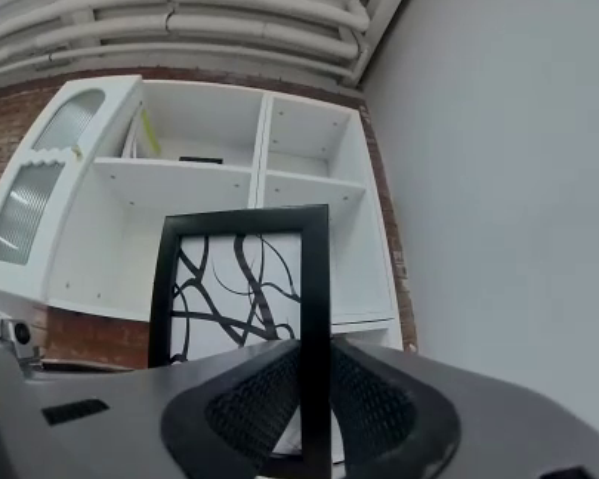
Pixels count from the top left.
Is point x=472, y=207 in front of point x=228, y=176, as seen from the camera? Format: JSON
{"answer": false}
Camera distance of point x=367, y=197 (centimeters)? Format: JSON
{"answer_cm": 53.8}
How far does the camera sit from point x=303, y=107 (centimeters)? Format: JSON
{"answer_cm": 64.7}
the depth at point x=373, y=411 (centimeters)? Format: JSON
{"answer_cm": 7.1}
